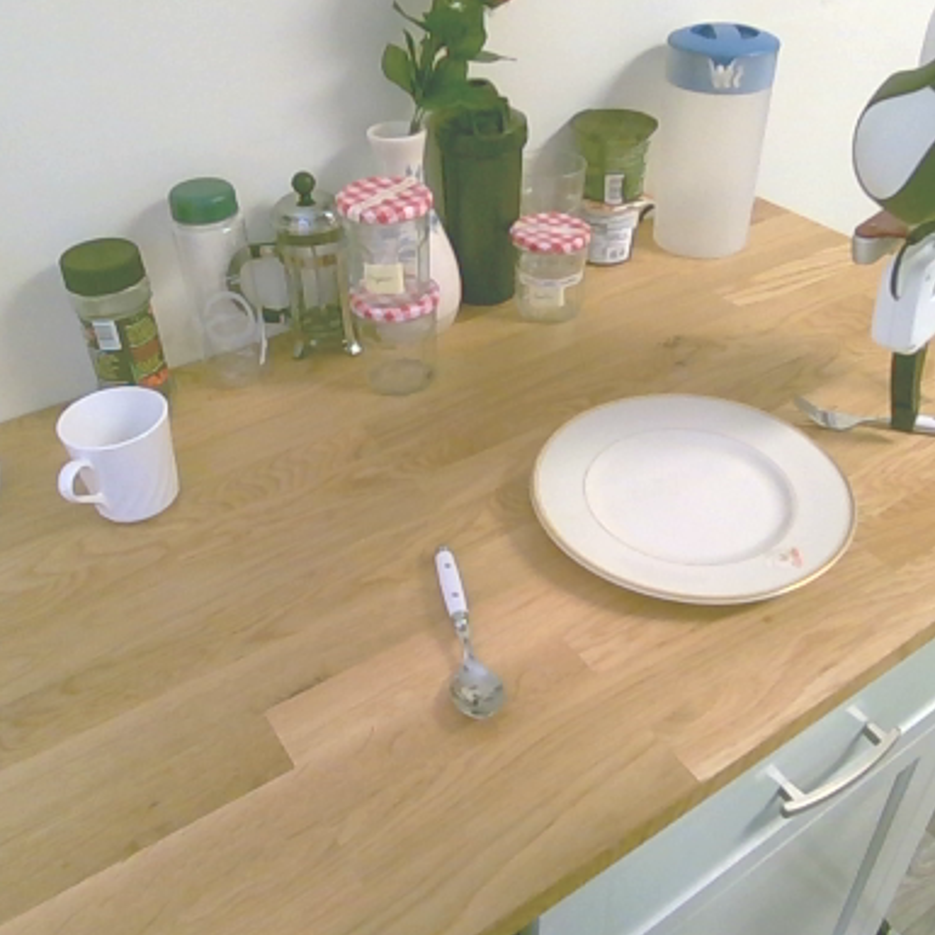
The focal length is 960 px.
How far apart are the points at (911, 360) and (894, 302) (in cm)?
7.6
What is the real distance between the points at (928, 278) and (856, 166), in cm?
12.6
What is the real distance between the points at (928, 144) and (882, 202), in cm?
5.5
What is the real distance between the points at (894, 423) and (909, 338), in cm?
12.5
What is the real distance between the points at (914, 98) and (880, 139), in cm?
3.3
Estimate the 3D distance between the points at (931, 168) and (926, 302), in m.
0.168
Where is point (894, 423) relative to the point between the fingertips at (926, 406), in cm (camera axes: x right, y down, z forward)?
-3.9, 1.6, -2.4
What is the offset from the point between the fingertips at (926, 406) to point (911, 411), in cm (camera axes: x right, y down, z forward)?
-3.3, 0.6, -4.5
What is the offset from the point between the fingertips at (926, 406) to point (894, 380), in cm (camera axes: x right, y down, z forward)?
-5.1, -2.1, -5.3
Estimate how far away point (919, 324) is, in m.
0.741
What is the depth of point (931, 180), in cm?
60.1
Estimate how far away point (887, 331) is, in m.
0.747
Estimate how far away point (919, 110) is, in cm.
59.2
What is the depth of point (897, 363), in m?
0.800
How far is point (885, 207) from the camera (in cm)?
64.2
